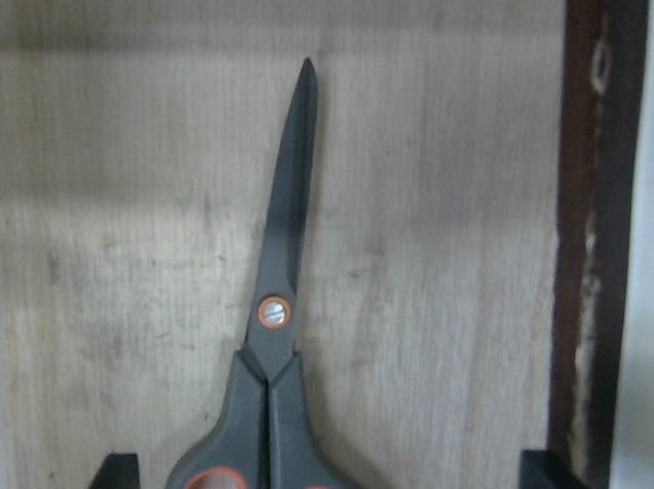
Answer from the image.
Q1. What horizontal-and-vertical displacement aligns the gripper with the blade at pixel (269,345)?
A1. left by 1.5 centimetres, up by 2.0 centimetres

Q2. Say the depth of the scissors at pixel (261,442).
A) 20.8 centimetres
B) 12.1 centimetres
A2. A) 20.8 centimetres

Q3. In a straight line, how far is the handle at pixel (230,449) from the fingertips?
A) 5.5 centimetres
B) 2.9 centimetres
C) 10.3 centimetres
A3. A) 5.5 centimetres

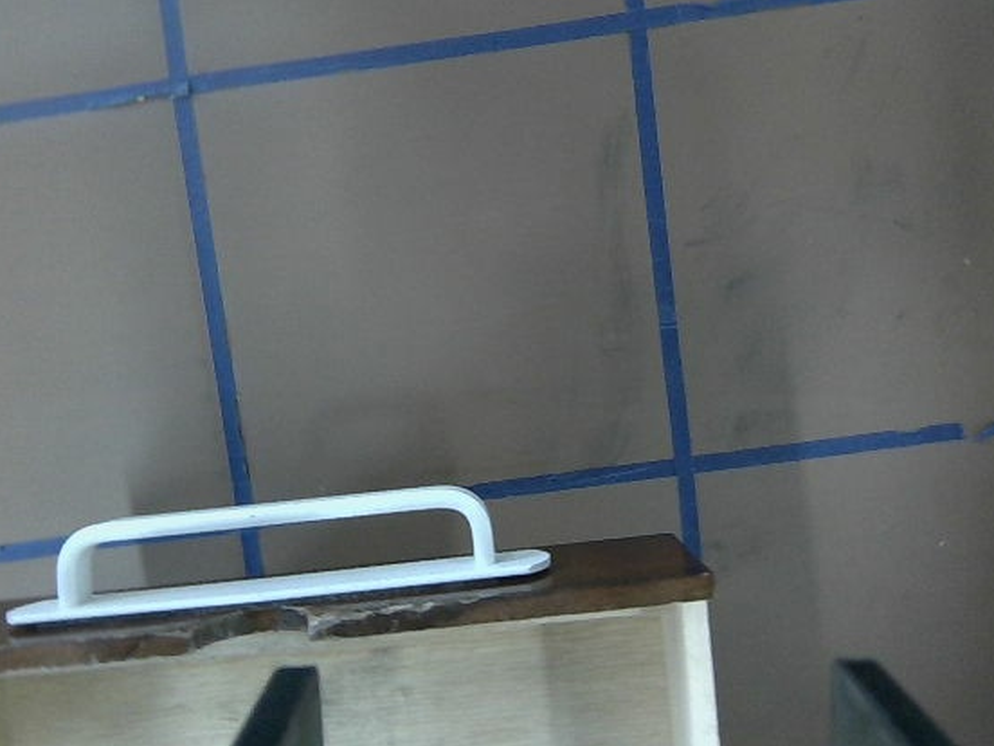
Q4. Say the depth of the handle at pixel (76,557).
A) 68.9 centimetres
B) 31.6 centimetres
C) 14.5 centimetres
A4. B) 31.6 centimetres

